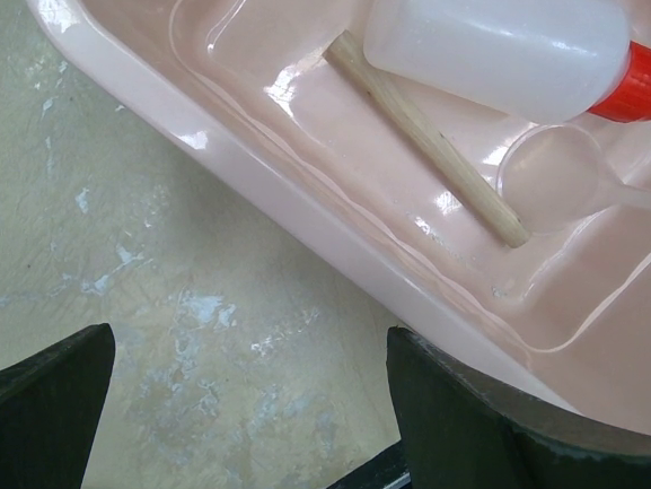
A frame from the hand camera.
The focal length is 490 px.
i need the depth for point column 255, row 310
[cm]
28.3
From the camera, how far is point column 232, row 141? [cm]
11.8
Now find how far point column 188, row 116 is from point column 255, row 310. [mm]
182
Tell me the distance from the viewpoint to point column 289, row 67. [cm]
25.1
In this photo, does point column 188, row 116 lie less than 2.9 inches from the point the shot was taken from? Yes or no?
No.
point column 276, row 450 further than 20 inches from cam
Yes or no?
No.
